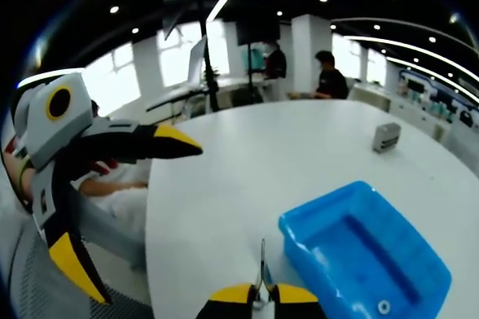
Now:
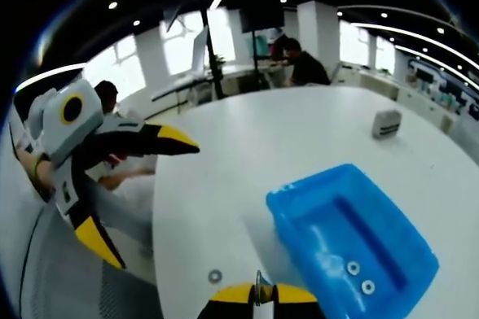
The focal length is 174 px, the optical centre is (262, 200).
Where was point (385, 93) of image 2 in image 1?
[378, 106]
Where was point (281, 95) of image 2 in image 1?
[278, 109]
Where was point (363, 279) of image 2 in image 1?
[379, 299]
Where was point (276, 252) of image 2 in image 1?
[287, 278]
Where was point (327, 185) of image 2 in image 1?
[339, 204]
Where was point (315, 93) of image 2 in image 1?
[312, 107]
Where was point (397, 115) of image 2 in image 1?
[396, 129]
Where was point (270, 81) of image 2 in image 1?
[263, 95]
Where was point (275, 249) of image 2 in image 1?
[286, 274]
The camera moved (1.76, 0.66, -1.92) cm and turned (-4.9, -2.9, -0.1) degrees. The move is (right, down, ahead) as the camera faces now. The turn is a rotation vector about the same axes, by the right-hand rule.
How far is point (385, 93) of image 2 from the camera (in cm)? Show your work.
Same point in image 1: (378, 106)
Lens distortion: too large to triangulate
Estimated depth ~ 179.1 cm
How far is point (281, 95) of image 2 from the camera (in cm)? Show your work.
Same point in image 1: (278, 109)
Lens distortion: too large to triangulate
Estimated depth ~ 58.4 cm
